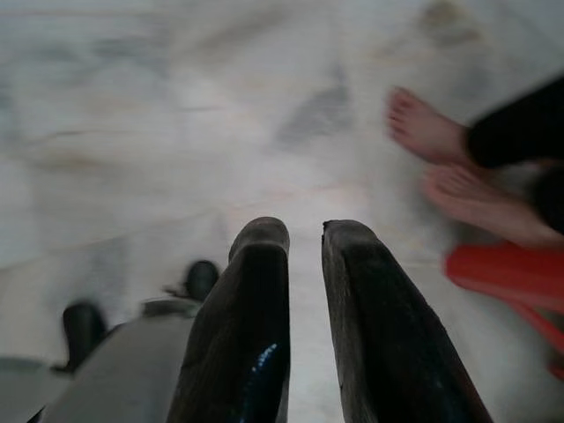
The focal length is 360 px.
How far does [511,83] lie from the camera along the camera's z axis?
0.843 m

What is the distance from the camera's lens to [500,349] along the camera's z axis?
32.00 inches

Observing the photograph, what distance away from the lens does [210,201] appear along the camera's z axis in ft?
2.164

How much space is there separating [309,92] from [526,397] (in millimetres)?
864

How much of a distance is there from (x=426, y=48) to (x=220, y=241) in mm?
611

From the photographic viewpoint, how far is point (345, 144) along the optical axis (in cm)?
67.7

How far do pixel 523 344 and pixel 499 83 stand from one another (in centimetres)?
61.1

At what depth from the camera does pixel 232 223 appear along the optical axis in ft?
2.174

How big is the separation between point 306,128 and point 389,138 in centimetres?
16.7

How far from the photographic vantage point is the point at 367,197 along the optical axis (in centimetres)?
68.3

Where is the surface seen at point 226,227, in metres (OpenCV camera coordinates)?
(-0.101, 0.035, 0.662)

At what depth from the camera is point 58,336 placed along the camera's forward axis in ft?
2.136

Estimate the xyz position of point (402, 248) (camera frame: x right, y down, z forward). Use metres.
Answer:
(0.237, 0.076, 0.696)

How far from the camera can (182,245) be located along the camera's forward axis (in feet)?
2.162

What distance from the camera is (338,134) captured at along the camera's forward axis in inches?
26.60

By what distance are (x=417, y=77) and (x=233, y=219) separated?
1.601 ft

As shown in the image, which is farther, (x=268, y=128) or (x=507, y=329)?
(x=507, y=329)

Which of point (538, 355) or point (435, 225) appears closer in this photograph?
point (435, 225)

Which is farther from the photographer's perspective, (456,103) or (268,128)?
(456,103)

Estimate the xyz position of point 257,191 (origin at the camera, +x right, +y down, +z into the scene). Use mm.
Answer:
(-44, -32, 664)

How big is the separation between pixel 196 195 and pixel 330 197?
0.252m
